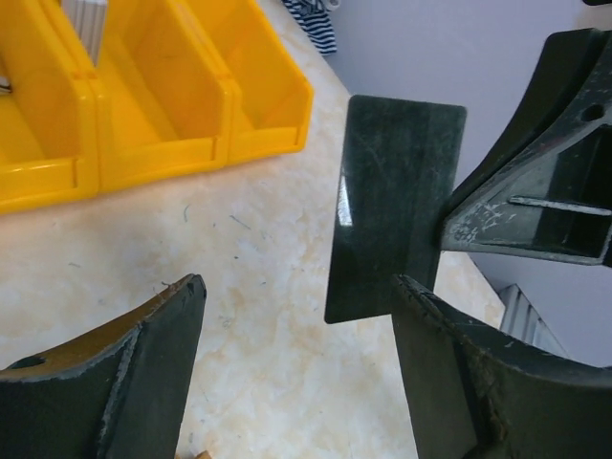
> how much further is the spot at [248, 293] than the spot at [380, 238] from the cam
(Unit: centimeters) No need to be exact. Return JSON.
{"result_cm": 20}
> Pick the nearer of the spot at [367, 295] and the spot at [519, 275]. Return JSON.
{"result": "spot at [367, 295]"}
> What's the distance to the spot at [59, 333] from the camera position? (Unit: centimeters) No need to be exact. Return JSON.
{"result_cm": 25}
> Does the camera see the spot at [343, 306] at a greater distance than the spot at [131, 390]? Return JSON.
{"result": true}
> Kindly provide the distance between the spot at [519, 275] and the spot at [131, 390]. (Unit: centimeters) No need to be exact. Return JSON.
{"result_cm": 78}
